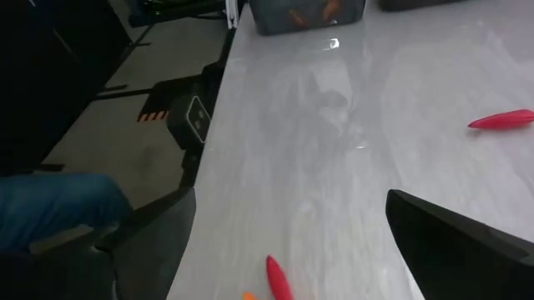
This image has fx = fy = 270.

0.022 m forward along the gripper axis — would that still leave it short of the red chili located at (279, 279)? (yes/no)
yes

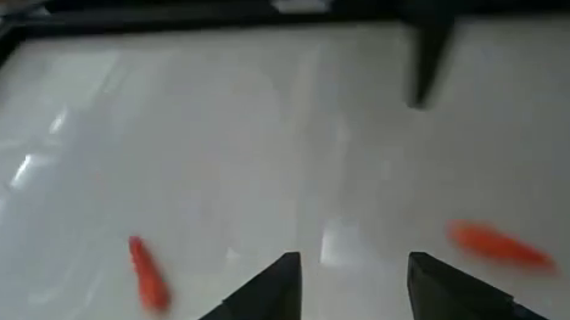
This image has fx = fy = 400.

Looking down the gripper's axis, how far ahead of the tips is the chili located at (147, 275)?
roughly 0.109 m

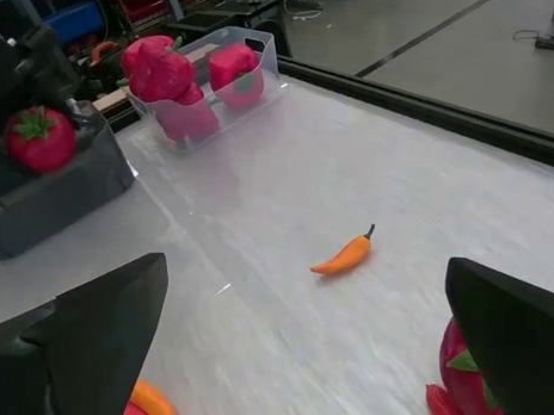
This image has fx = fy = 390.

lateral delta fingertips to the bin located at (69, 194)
left by 0.238 m

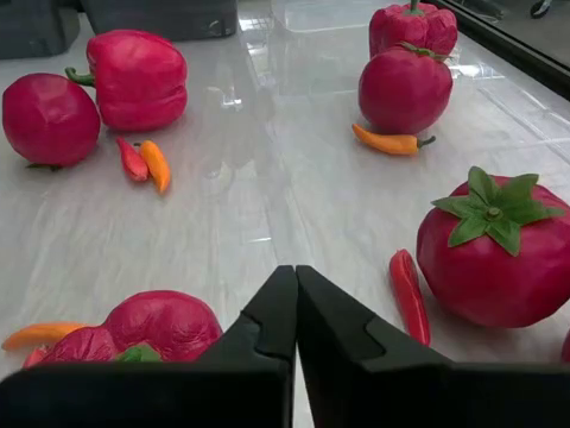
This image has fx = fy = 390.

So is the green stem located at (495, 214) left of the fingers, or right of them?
right

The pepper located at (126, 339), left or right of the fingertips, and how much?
left by 0.049 m

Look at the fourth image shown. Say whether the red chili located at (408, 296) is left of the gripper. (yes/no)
no

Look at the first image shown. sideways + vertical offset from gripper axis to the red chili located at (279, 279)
left by 0.002 m / down by 0.096 m

